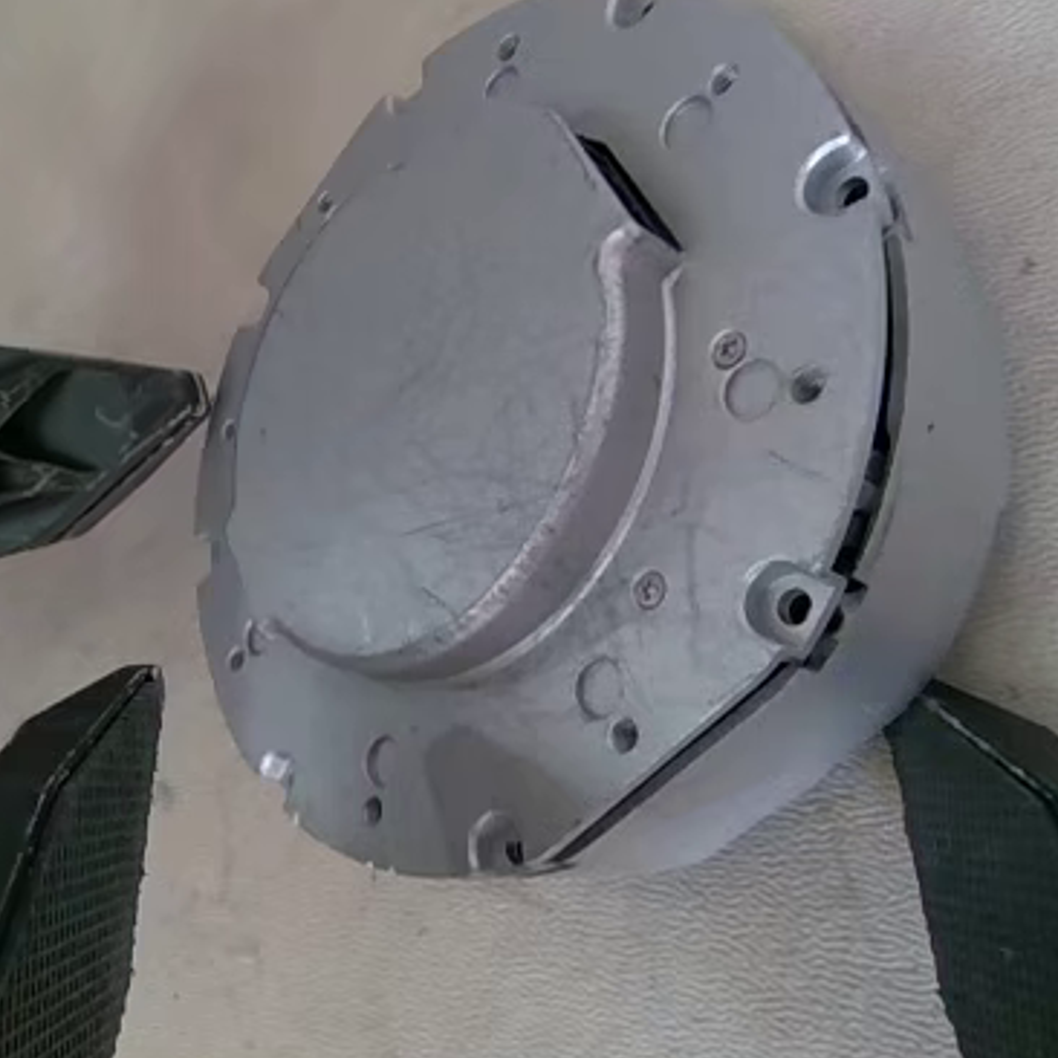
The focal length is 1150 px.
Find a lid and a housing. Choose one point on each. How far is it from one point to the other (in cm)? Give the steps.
Lid: at (562, 400), depth ≈ 9.5 cm
Housing: at (935, 588), depth ≈ 9.0 cm
Offset across the image ≈ 3.3 cm
Depth offset = 9.5 − 9.0 = 0.5 cm
Straight-line distance = √(offset across the image² + depth offset²) = √(3.3² + 0.5²) = 3.3 cm
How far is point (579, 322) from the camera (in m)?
0.096
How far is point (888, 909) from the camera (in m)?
0.106
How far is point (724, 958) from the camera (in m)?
0.117
